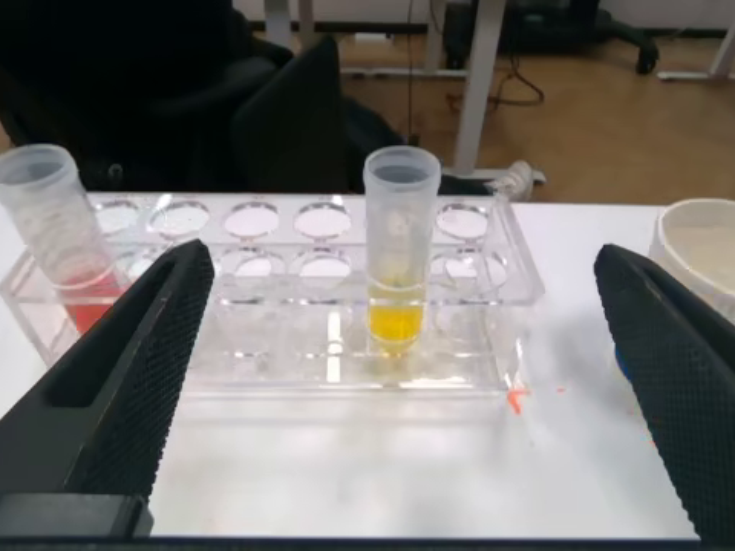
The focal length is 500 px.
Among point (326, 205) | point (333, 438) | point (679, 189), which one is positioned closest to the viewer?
point (333, 438)

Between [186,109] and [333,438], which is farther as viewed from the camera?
[186,109]

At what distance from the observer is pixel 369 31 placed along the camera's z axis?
294.0 centimetres

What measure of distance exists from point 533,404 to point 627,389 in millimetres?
54

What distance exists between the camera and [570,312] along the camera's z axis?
0.997ft

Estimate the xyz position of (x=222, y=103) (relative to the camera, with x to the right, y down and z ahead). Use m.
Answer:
(-0.198, -0.236, 0.682)

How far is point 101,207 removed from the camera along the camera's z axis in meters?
0.262

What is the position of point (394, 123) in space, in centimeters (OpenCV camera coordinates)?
(11.1, -62.9, 205.9)

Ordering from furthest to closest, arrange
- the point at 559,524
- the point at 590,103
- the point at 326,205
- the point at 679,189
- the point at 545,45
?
the point at 545,45, the point at 590,103, the point at 679,189, the point at 326,205, the point at 559,524

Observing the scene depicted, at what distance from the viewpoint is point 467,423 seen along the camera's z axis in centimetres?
24.8

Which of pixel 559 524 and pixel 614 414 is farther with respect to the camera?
pixel 614 414

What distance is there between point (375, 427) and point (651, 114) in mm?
2419

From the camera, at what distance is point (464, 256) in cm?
24.5

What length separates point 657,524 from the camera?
8.41 inches

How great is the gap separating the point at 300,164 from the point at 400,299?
597 millimetres

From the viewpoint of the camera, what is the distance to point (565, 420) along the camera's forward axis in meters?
0.251

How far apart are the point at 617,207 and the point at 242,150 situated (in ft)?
1.555

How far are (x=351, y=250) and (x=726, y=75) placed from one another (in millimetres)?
3029

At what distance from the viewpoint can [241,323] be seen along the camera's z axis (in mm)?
271

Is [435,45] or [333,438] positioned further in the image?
[435,45]

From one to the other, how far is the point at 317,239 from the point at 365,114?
0.619 metres

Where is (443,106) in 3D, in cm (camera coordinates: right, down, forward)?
(33.4, -74.4, 219.3)

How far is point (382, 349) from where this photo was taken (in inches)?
10.31
